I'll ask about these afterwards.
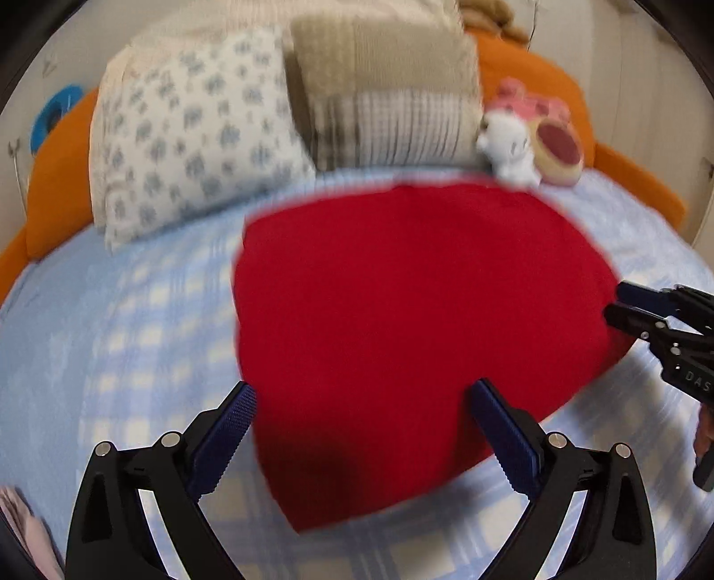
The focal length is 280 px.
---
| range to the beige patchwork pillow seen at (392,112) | 38.2 cm |
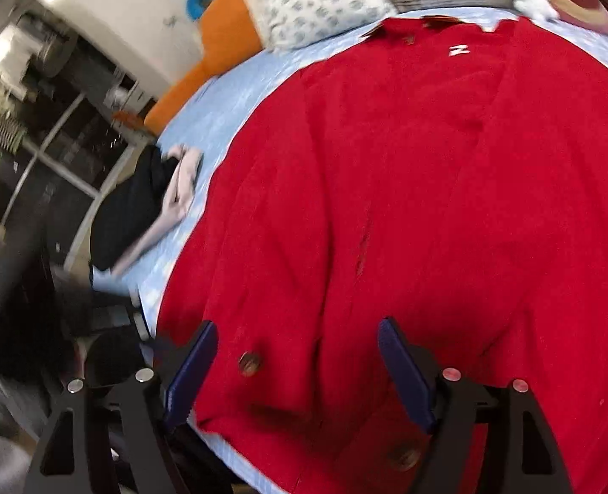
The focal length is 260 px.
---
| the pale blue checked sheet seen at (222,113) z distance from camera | 65.3 cm |
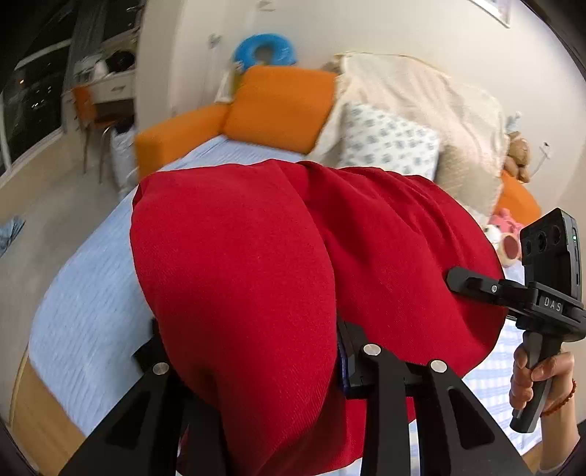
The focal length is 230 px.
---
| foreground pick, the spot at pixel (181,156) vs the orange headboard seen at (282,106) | The spot at pixel (181,156) |
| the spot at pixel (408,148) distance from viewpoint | 71.1 cm |
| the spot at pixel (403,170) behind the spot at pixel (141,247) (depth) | 65.5 cm |
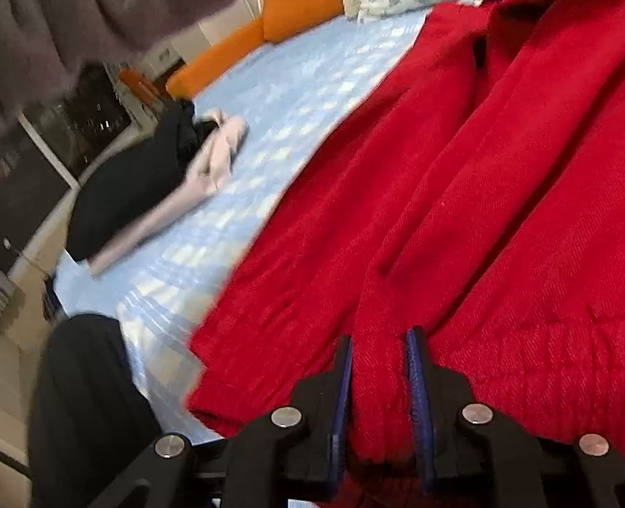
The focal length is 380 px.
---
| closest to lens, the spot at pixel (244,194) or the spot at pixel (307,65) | The spot at pixel (244,194) |
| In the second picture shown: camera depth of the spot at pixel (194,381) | 7.9 cm |
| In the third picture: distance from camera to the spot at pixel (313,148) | 88.9 cm |
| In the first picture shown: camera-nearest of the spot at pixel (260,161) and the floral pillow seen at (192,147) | The floral pillow seen at (192,147) |
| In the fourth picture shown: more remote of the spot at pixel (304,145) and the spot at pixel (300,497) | The spot at pixel (304,145) |
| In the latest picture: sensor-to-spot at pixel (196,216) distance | 50.5 cm |
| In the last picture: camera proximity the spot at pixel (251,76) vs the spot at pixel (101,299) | The spot at pixel (101,299) |
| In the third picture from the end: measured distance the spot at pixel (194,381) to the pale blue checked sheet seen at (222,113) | 74.2 cm |
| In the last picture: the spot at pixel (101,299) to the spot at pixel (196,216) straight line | 20.6 cm |
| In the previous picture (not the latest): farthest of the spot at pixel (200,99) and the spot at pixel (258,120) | The spot at pixel (200,99) |
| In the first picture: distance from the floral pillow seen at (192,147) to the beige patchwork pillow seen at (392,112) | 32.7 cm |
